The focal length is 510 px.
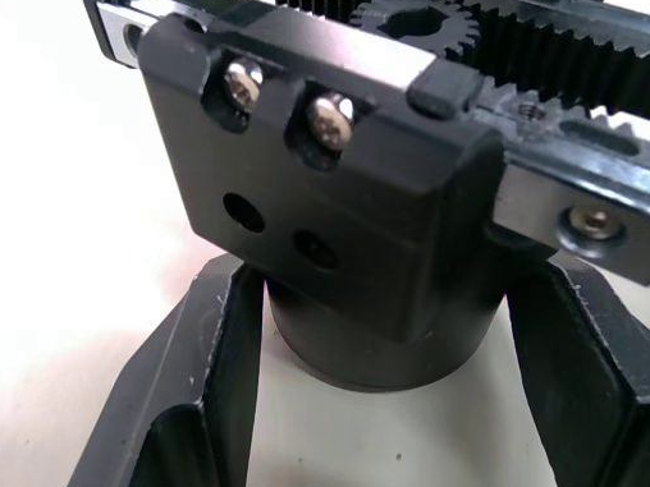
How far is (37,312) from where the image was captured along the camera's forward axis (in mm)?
103

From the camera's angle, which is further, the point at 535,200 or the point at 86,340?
the point at 86,340

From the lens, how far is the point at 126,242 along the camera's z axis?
11.3cm

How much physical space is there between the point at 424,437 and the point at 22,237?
0.311ft

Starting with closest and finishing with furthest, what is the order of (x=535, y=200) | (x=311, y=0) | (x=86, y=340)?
1. (x=535, y=200)
2. (x=311, y=0)
3. (x=86, y=340)

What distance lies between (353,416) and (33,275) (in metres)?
0.072

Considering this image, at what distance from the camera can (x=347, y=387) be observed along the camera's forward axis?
0.095 meters

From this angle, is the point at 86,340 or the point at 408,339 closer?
the point at 408,339

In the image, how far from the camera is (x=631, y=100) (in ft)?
0.209

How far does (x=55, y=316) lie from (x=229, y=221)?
2.21 inches

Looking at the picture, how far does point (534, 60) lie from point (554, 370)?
0.043m

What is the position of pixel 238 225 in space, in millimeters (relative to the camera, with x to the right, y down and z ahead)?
(-12, -2, 68)

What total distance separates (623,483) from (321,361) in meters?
0.048

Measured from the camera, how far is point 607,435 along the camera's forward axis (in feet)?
0.200

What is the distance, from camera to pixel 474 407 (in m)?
0.094

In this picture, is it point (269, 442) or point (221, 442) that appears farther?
point (269, 442)

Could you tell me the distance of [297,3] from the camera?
76 millimetres

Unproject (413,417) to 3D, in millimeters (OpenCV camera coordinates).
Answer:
(16, 32, 93)

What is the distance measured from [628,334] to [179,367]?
57 mm

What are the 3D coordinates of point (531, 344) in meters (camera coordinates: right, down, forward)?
(0.032, 0.016, 0.078)

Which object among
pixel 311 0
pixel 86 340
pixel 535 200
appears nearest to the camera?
pixel 535 200

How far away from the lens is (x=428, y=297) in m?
0.061

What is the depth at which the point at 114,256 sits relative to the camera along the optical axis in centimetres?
11.1
